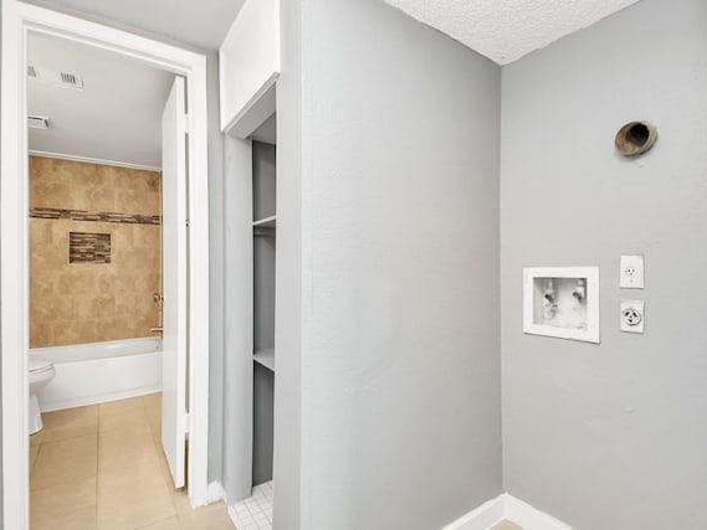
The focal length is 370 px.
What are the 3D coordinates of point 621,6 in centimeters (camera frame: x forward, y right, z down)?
(145, 106, -102)

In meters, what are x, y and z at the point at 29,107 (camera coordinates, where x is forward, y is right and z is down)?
(2.68, -2.27, -1.11)

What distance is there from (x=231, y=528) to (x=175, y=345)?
94 centimetres

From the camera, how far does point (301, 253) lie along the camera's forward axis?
1.27 meters

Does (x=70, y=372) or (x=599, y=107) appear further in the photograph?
(x=70, y=372)

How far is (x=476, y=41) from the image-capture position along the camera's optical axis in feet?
5.59

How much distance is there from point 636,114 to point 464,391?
1353mm

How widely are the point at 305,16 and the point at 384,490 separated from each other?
175 cm

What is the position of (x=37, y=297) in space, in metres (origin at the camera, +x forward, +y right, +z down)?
(3.77, -3.12, 0.32)

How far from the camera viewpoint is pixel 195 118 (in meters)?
1.94

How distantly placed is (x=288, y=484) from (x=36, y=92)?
2.86 metres

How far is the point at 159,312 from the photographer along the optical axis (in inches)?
165

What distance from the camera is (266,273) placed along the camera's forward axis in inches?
88.1

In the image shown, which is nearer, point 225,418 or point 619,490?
point 619,490

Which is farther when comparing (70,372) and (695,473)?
(70,372)

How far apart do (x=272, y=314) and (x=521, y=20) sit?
193cm

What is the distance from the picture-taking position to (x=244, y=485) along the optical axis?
200cm

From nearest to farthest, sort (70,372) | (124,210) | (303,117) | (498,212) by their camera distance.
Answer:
(303,117)
(498,212)
(70,372)
(124,210)

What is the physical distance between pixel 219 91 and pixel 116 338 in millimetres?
3269

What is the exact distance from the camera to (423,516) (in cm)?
157

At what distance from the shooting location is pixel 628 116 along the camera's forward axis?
1452mm

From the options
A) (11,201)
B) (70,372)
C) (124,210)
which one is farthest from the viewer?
(124,210)

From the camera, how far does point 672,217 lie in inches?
52.7
